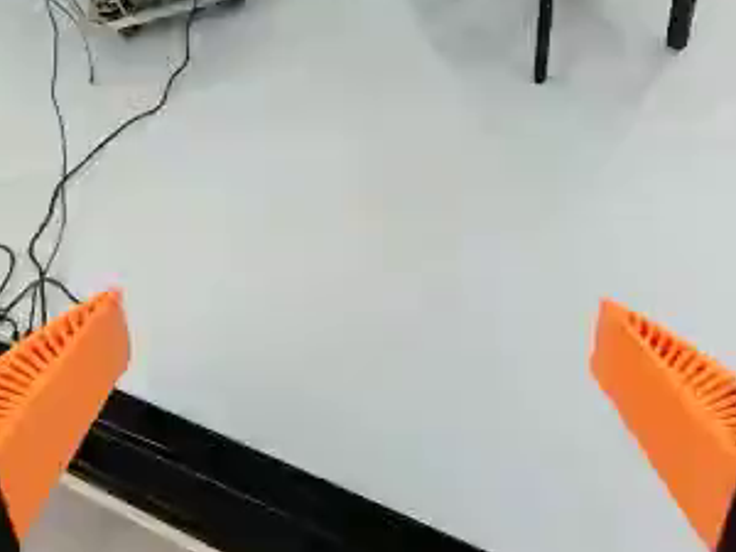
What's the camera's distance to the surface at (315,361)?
44.7 inches
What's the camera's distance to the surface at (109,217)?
53.4 inches
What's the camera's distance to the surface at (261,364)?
45.3 inches
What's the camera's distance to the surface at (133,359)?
46.9 inches
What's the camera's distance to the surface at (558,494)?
38.9 inches
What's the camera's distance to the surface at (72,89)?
61.7 inches
